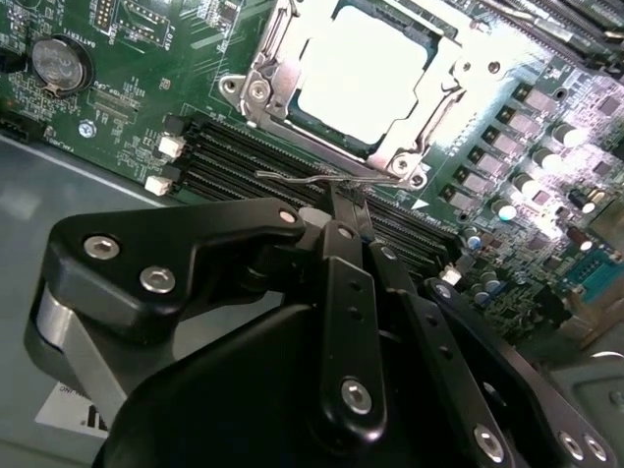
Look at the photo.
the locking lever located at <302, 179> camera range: 183 millimeters.
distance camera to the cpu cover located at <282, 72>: 154 millimeters.
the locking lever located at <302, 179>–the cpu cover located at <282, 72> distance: 49 millimeters.
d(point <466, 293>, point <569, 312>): 49 millimeters.
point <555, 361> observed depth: 198 millimeters.
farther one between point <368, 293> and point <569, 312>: Point <569, 312>.
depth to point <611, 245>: 182 millimeters.
